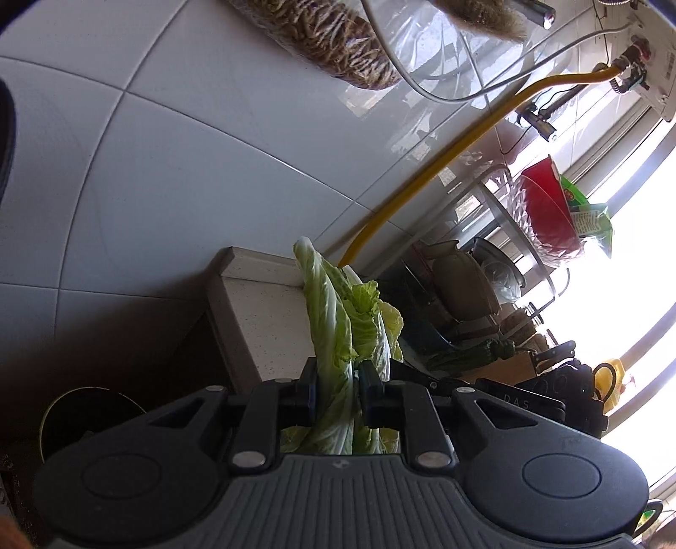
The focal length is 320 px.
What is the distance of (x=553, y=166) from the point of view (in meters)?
0.45

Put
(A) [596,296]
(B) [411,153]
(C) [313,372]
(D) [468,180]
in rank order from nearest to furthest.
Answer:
(C) [313,372] → (B) [411,153] → (D) [468,180] → (A) [596,296]

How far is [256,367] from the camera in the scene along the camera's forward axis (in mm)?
337

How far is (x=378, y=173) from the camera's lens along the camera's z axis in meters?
0.39

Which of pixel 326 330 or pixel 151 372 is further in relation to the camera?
pixel 151 372

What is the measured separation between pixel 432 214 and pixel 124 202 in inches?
19.03

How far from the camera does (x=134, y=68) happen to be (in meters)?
0.15

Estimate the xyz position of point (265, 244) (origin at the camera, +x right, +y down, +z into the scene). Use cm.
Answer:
(-9.5, -6.1, 40.7)

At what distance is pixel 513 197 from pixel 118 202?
0.61m

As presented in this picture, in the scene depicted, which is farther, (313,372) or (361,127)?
(361,127)

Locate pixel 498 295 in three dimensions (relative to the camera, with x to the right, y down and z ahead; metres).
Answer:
(0.326, 0.009, 0.588)

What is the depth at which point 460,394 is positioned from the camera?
0.09 metres

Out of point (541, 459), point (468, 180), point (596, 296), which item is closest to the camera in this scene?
point (541, 459)

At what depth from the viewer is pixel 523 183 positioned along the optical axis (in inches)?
19.20

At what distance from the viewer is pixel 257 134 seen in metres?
0.26

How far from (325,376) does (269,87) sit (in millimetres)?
236

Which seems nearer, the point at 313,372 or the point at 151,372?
the point at 313,372

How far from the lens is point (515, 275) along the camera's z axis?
1.918 feet

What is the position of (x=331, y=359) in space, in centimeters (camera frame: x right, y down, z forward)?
(-0.3, 2.7, 12.4)

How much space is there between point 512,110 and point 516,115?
0.185 ft

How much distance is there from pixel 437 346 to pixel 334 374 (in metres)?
0.55

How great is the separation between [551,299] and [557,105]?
0.42m

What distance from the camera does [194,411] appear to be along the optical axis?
0.08 meters
